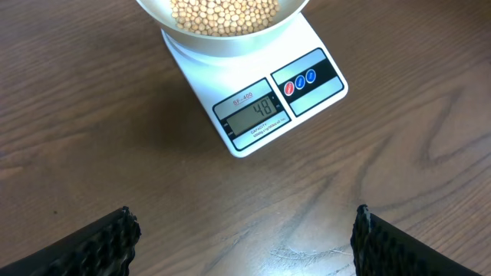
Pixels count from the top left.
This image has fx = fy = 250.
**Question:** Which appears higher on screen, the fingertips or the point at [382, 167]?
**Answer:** the point at [382, 167]

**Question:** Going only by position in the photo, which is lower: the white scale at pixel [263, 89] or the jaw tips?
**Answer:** the jaw tips

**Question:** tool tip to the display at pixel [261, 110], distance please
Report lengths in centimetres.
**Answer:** 18.6

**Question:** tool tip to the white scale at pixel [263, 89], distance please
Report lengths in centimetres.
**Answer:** 19.7

